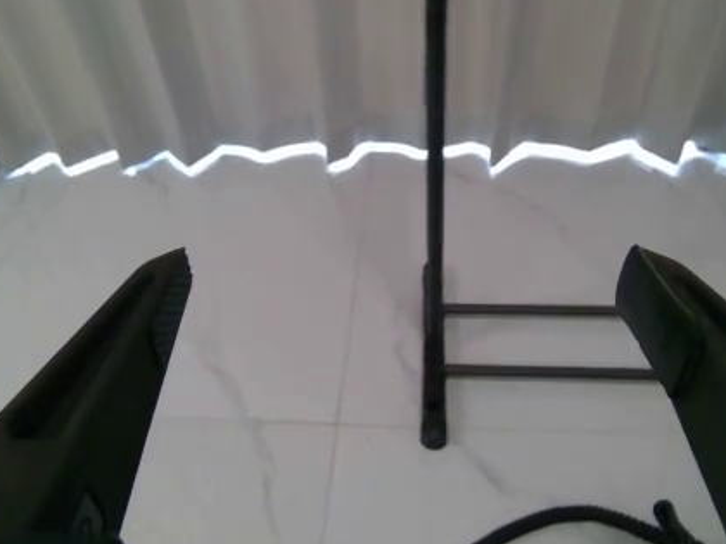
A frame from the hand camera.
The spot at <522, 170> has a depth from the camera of 1.41 meters.
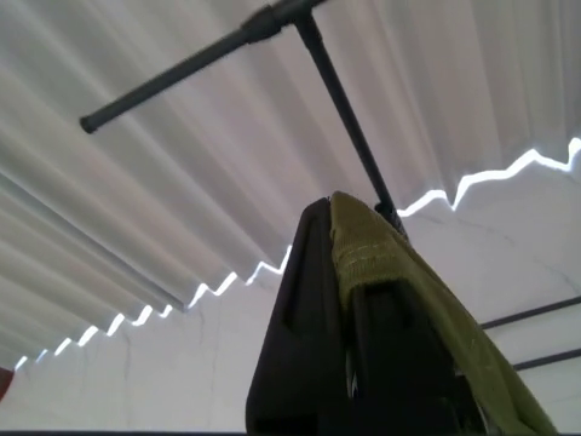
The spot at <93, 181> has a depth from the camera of 1.43 meters.
